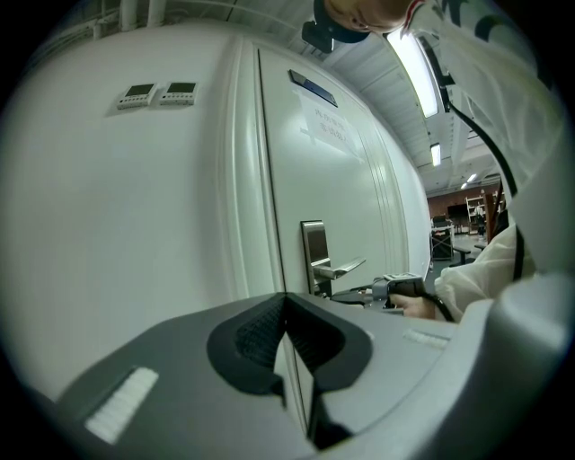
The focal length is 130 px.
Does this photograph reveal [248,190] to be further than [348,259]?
No

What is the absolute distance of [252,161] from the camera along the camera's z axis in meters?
0.260

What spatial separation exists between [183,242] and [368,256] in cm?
56.5

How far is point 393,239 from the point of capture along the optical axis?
64.2 centimetres

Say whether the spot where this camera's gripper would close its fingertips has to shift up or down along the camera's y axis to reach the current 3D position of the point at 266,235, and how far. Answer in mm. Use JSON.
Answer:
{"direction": "up", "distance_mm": 40}

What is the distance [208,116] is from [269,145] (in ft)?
0.504

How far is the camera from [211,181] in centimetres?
22.2

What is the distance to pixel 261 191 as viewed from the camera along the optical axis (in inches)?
10.47

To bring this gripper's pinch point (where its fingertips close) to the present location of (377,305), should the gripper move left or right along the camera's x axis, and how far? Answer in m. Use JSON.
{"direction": "right", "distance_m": 0.150}

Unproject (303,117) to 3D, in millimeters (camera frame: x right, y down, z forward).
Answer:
(54, -367, 368)

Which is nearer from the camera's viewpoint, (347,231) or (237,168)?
(237,168)

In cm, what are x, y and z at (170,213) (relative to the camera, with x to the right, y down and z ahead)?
(-19.1, -2.6, 18.2)

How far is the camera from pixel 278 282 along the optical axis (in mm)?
266

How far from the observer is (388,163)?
0.770 meters

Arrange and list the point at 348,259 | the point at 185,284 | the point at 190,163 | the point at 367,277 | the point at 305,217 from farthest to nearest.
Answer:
the point at 367,277 > the point at 348,259 > the point at 305,217 > the point at 190,163 > the point at 185,284

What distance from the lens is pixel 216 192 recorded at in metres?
0.226

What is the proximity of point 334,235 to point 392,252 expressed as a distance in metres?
0.505

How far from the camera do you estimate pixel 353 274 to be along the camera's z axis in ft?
1.329

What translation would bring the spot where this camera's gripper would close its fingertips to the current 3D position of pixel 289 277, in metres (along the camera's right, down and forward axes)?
(-0.001, 0.050, 0.173)

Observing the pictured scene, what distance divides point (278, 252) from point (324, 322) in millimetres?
214

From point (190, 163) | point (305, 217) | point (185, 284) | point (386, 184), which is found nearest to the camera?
point (185, 284)

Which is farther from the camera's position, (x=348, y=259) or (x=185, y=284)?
(x=348, y=259)

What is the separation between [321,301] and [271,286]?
183 mm

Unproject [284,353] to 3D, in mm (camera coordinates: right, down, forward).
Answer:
(-5, 279, 240)

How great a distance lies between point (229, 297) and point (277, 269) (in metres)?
0.105

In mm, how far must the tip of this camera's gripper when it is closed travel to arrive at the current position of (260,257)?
148

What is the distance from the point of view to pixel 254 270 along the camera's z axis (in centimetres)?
23.3
